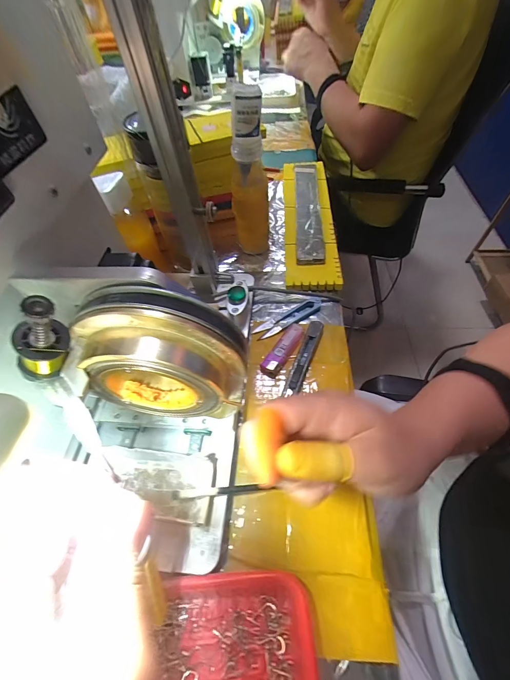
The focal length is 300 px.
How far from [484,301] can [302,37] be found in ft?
4.207

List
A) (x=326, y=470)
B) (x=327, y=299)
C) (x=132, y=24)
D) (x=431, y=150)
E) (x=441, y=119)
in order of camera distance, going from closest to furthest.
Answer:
(x=326, y=470), (x=132, y=24), (x=327, y=299), (x=441, y=119), (x=431, y=150)

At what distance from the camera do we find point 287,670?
221 mm

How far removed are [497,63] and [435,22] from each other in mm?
326

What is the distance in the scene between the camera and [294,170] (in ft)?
1.993

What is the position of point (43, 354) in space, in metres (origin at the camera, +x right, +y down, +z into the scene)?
(-0.117, 0.008, 0.166)

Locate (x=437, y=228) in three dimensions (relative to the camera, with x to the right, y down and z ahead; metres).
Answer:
(0.929, -0.564, 1.519)

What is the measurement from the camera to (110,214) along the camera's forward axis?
1.244 feet

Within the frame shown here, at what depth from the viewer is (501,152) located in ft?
3.390

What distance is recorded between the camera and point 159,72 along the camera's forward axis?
231mm

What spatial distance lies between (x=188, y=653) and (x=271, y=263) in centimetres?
45.4

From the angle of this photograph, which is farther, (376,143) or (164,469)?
(376,143)

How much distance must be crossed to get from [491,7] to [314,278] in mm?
611

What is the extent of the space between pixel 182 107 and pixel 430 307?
129.4 cm

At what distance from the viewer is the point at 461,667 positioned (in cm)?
29.1

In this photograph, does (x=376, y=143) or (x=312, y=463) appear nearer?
(x=312, y=463)

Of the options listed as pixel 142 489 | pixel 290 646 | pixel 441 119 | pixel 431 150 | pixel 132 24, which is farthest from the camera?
pixel 431 150

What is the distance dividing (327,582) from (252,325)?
0.921 ft

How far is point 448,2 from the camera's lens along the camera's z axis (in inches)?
18.47

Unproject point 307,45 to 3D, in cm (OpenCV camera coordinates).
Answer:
(12.7, -71.8, 73.1)

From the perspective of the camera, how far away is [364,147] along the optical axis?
2.235ft

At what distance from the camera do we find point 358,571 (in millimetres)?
253

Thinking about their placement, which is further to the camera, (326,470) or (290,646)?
(290,646)
